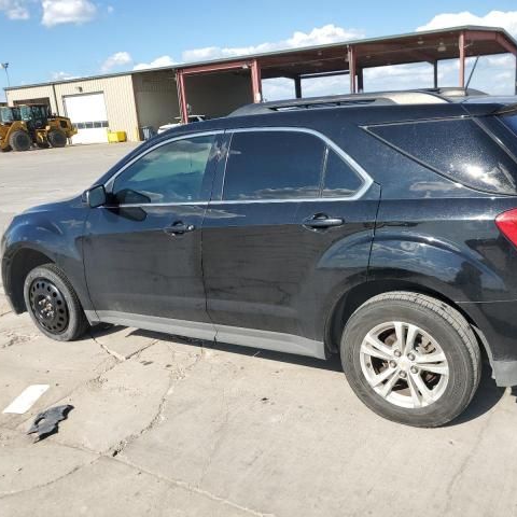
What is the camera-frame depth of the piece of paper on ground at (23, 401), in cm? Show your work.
Edges: (3, 412), (49, 384)
True size across the line of sight ≈ 35.9 cm
Apparent size = √((49 − 3)² + (412 − 384)²) = 54 px
Focal length ≈ 560 px
Depth = focal length × true size ÷ apparent size = 560 × 35.9 ÷ 54 = 372.3 cm
